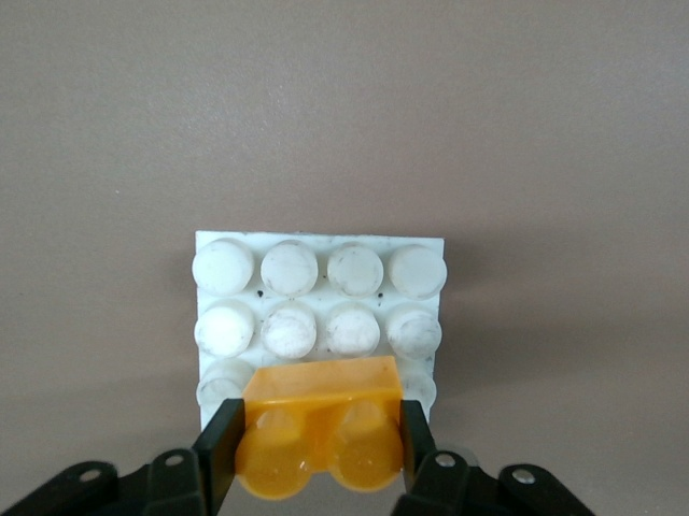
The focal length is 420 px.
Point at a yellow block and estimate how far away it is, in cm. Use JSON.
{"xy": [319, 416], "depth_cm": 15.2}
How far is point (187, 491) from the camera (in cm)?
9.4
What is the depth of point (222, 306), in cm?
20.4
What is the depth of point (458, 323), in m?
0.236
